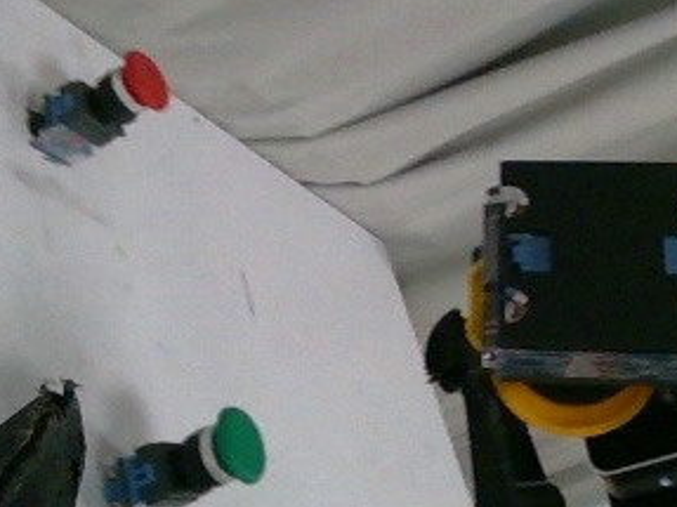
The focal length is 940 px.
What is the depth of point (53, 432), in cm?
9.1
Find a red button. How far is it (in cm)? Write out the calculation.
Location: (145, 81)
Opposite edges: (126, 54), (161, 107)
Apparent span = √((161 − 126)² + (107 − 54)²) = 64 px
True span ≈ 3.5 cm
Distance from the camera = focal length × true span / apparent span = 940 × 3.5 / 64 = 51.4 cm
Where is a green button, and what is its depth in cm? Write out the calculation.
Location: (239, 442)
Opposite edges: (234, 408), (244, 483)
Apparent span = √((244 − 234)² + (483 − 408)²) = 76 px
True span ≈ 3.5 cm
Distance from the camera = focal length × true span / apparent span = 940 × 3.5 / 76 = 43.3 cm
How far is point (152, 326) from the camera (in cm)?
55.9
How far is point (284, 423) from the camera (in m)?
0.664
